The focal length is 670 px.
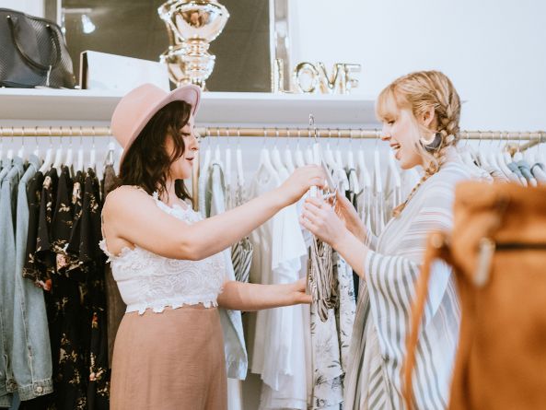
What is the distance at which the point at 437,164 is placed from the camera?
5.72 ft

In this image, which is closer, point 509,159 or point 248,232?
point 248,232

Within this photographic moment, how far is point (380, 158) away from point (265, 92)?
64cm

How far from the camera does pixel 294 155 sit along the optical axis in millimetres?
2982

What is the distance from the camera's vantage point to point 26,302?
7.61ft

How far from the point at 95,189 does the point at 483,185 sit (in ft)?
6.84

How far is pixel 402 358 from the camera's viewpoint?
1519mm

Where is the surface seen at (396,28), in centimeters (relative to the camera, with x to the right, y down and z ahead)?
(62, -89, 345)

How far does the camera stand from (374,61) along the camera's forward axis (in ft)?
11.1

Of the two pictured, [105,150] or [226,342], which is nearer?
[226,342]

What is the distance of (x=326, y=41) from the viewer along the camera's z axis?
336 centimetres

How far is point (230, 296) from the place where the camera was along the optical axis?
2.20 m

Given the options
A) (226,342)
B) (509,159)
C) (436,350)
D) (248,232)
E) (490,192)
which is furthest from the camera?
(509,159)

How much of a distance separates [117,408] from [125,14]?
2.01 meters

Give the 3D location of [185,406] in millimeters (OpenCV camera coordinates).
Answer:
(-238, 548, 1824)

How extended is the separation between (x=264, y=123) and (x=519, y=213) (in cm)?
279

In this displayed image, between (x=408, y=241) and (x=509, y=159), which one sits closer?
(x=408, y=241)

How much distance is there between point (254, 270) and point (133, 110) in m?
0.86

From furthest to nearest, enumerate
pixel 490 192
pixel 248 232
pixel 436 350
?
pixel 248 232 → pixel 436 350 → pixel 490 192

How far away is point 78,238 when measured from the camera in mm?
2311

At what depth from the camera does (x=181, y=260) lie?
1.89 m

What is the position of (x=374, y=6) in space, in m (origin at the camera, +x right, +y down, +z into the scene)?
(0.51, -1.00, 3.44)

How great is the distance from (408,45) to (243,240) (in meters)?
1.56
